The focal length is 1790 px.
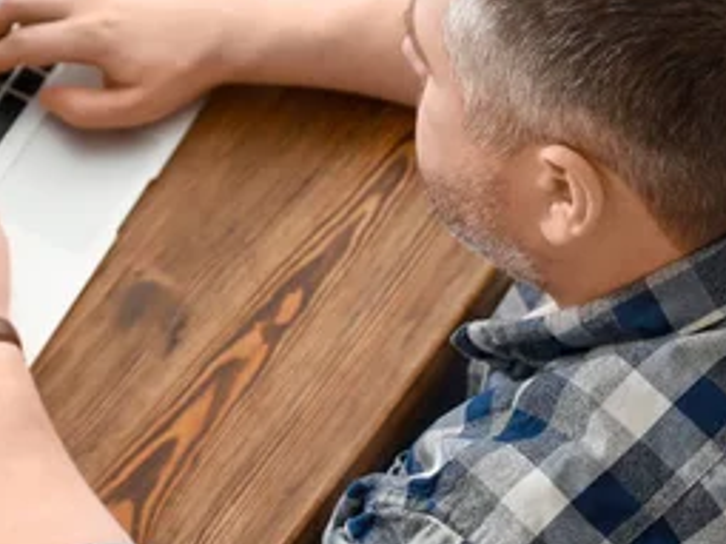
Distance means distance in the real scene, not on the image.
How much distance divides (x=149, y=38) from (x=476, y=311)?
13.1 inches

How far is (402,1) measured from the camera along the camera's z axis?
1437 millimetres

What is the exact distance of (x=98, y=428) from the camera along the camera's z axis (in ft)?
4.20

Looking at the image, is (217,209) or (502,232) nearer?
(502,232)

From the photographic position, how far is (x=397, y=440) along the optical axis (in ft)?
4.54

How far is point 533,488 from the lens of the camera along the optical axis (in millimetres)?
1036

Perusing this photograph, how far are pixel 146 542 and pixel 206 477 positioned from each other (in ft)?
0.21

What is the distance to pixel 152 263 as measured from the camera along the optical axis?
1.35m

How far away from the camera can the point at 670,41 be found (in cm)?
102

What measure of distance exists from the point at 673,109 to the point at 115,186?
0.51 meters

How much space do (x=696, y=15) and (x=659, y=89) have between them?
0.05 meters

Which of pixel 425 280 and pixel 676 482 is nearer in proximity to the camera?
pixel 676 482

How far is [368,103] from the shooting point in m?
1.45

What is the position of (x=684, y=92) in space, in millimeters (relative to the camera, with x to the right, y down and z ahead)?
(180, -100, 1021)

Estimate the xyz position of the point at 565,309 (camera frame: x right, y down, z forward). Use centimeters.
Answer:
(13, 2, 114)

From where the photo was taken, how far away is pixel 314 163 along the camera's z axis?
141 cm

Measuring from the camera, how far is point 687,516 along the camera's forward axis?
1.03 metres

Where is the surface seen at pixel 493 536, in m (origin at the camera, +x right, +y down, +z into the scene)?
(0.07, 0.15, 1.03)

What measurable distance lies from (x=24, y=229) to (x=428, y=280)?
0.31 metres

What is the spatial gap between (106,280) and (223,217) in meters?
0.10

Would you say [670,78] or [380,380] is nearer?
[670,78]
